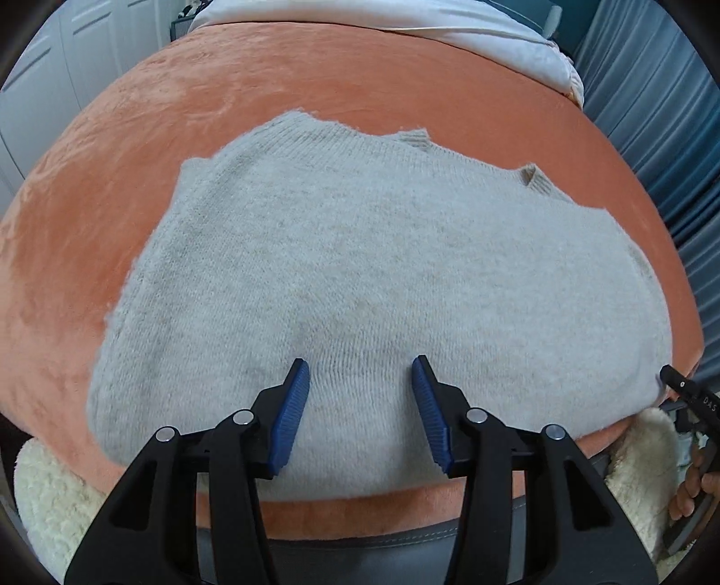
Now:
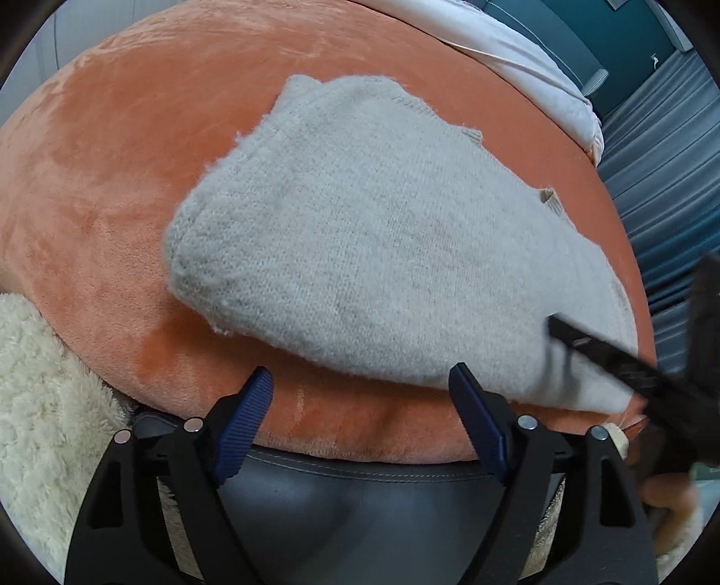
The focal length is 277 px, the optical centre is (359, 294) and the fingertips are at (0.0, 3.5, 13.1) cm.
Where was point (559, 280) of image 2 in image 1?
[552, 298]
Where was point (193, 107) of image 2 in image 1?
[108, 236]
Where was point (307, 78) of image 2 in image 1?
[196, 160]
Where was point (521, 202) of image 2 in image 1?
[486, 211]
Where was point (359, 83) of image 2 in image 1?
[245, 143]
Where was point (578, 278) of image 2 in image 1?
[580, 279]
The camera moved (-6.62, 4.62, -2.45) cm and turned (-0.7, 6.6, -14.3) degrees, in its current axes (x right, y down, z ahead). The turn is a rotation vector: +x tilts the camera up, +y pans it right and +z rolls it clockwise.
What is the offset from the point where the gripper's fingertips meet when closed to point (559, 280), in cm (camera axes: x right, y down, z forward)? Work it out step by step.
In image 1: (552, 298)
Lens distortion: too large to triangulate
Depth ≈ 20.0 cm
Right of the camera ≈ 17.8 cm
Down from the camera ≈ -1.2 cm
Offset = (right, down, depth) − fingertips = (17.8, -1.2, 20.0) − (0.0, 3.5, 13.1) = (17.8, -4.7, 6.9) cm
Is that point where the fingertips would close? no
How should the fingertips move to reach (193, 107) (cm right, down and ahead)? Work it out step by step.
In image 1: (108, 236)
Lens distortion: too large to triangulate
Depth ≈ 14.4 cm
Right of the camera ≈ -12.5 cm
Down from the camera ≈ -14.0 cm
Offset = (right, down, depth) − fingertips = (-12.5, -14.0, 14.4) − (0.0, 3.5, 13.1) = (-12.5, -17.5, 1.3) cm
Is that point where the fingertips would close? no
